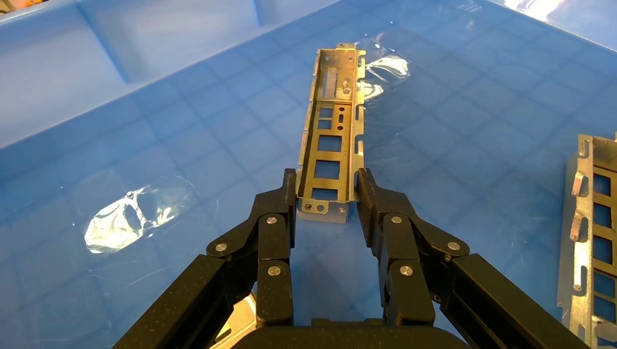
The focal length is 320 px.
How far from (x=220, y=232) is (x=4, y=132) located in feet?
0.611

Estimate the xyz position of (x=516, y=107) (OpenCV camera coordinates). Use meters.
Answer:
(0.144, -0.050, 0.219)

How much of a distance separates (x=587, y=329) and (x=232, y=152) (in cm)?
20.0

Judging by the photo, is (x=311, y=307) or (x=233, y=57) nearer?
(x=311, y=307)

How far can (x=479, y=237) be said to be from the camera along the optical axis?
0.168 m

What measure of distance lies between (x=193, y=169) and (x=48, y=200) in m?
0.093

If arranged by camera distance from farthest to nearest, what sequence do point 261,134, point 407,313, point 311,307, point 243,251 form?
point 261,134 → point 311,307 → point 243,251 → point 407,313

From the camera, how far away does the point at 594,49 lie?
0.249 m

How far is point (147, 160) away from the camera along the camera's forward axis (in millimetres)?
214

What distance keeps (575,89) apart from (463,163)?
114 mm

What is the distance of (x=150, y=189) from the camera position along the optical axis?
199 millimetres

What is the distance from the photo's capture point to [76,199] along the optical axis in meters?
0.199

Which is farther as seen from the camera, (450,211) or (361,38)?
(361,38)

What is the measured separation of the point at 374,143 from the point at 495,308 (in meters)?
0.138

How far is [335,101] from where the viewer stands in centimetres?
20.5

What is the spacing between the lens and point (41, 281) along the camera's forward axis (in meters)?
0.169

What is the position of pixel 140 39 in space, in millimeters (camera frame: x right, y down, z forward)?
(-129, -106, 240)

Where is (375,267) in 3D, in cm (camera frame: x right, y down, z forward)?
(3.4, 4.6, 16.3)

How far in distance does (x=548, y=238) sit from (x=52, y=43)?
326 mm

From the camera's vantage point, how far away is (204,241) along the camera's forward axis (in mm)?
177

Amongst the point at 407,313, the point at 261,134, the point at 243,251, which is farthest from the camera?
the point at 261,134

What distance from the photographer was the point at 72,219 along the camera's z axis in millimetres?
191

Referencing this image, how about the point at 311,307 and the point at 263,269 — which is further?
the point at 311,307
